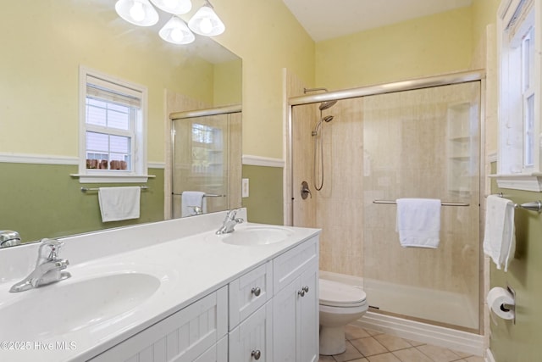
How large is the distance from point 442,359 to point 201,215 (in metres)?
1.79

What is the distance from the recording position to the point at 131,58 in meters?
1.17

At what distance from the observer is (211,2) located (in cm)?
161

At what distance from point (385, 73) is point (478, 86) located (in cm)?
98

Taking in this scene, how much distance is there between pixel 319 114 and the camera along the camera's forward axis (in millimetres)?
2836

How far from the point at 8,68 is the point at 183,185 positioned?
30.9 inches

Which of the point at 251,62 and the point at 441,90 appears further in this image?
the point at 441,90

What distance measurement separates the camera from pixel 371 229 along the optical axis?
103 inches

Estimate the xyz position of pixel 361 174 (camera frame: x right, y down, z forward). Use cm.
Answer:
(88, -7, 270)

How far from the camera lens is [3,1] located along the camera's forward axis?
798mm

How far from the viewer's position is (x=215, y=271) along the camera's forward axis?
0.89 m

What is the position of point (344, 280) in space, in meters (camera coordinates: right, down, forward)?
(0.74, 1.00, 2.79)

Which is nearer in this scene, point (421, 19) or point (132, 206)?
point (132, 206)

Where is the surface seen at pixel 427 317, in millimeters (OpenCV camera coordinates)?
(1182, 1031, 2088)

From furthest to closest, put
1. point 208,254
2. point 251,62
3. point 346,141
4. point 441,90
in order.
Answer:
point 346,141 → point 441,90 → point 251,62 → point 208,254

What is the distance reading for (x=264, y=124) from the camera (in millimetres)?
2109

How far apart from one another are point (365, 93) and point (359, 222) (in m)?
1.25

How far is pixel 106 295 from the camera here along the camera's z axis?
844 mm

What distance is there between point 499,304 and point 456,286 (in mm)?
1164

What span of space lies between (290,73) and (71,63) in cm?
181

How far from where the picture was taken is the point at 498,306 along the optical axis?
1.28 m

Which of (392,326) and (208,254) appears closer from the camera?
(208,254)

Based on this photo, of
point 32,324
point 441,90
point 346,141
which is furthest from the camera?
point 346,141
